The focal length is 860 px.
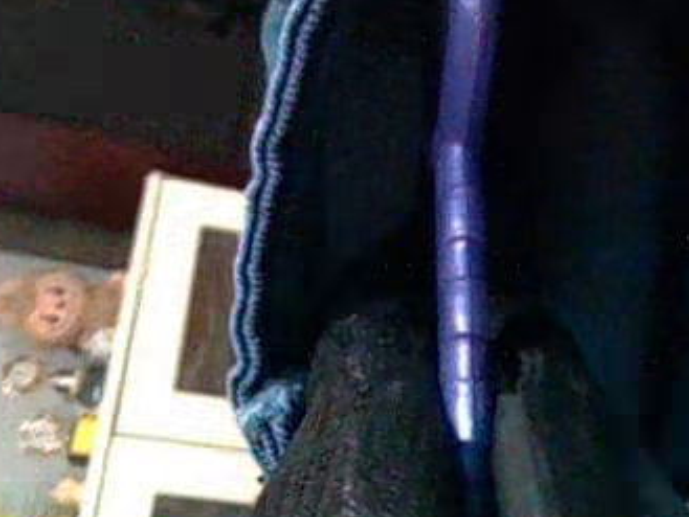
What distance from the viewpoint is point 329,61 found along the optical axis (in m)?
0.077

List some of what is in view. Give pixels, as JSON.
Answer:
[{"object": "purple hanger", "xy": [463, 153]}]

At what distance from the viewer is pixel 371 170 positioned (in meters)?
0.088

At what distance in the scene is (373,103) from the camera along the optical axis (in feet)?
0.280

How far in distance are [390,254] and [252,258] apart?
0.018m

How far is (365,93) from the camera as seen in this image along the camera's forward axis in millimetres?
84

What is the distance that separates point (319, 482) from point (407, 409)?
11mm

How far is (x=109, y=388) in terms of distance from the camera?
1011 mm

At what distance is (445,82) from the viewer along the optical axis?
8.1 centimetres

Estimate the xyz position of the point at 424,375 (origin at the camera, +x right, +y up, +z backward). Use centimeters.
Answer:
(0.7, -1.1, -7.6)

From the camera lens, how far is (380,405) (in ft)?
0.227

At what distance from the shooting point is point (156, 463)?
98.4 centimetres

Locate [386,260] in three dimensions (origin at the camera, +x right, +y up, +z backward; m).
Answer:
(0.005, 0.000, -0.093)

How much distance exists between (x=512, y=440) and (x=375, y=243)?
31 mm
